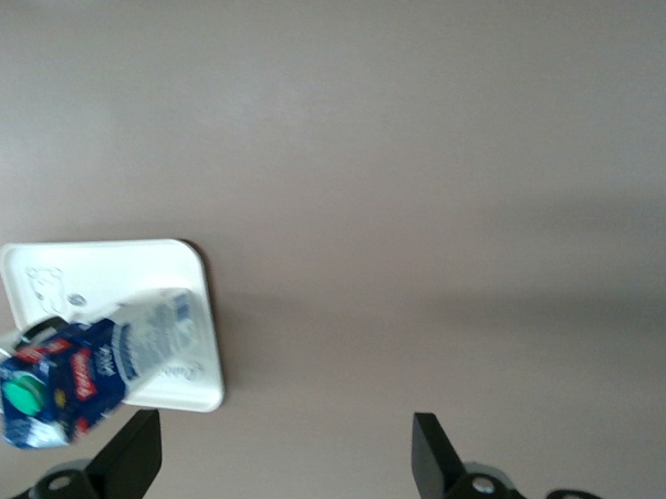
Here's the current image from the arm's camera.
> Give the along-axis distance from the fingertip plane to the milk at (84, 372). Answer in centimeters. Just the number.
20.3
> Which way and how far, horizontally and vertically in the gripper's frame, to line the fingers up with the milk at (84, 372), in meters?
left 0.192 / down 0.055
